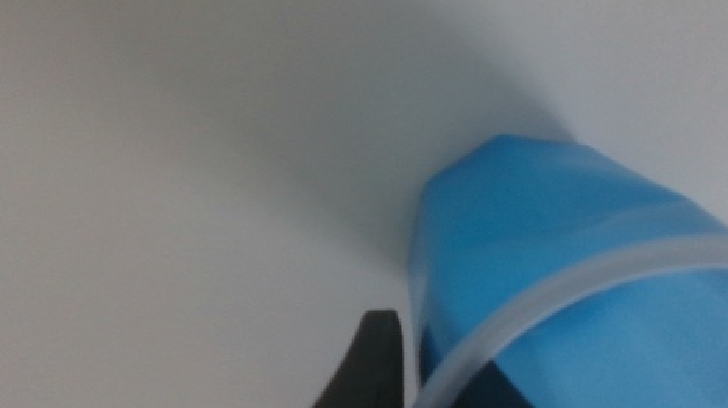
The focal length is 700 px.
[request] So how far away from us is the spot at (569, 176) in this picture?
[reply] 15.7 cm, roughly.
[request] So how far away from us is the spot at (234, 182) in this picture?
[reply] 15.9 cm, roughly.
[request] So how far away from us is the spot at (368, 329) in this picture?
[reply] 10.9 cm, roughly.
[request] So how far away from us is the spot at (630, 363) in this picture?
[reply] 16.5 cm, roughly.
